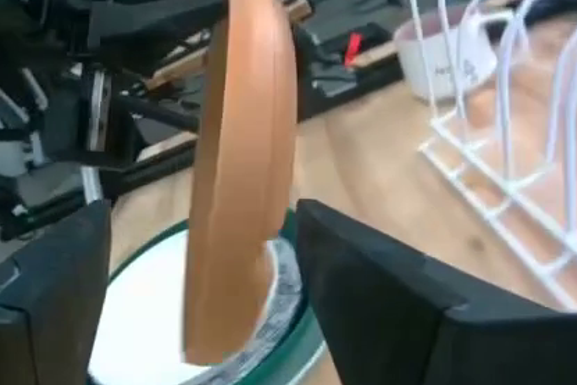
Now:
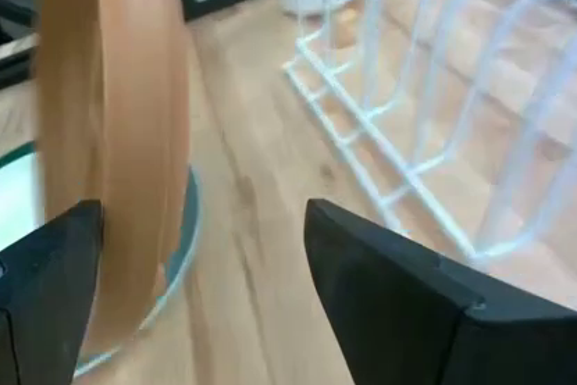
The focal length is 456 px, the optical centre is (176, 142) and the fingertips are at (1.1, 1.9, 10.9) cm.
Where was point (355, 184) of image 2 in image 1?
[509, 254]
